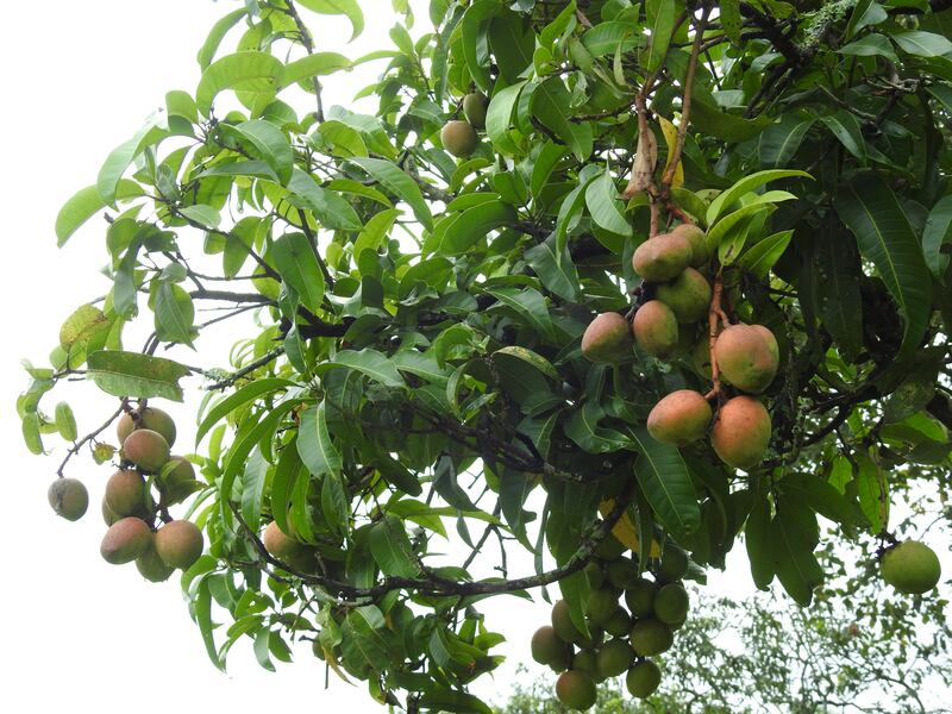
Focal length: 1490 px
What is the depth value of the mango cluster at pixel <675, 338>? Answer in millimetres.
1533
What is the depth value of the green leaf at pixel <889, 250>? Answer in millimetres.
1825
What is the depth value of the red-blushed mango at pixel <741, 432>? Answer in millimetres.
1474
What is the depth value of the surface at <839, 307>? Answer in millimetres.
1979
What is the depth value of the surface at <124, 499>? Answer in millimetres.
2075
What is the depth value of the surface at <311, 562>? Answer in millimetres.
2314
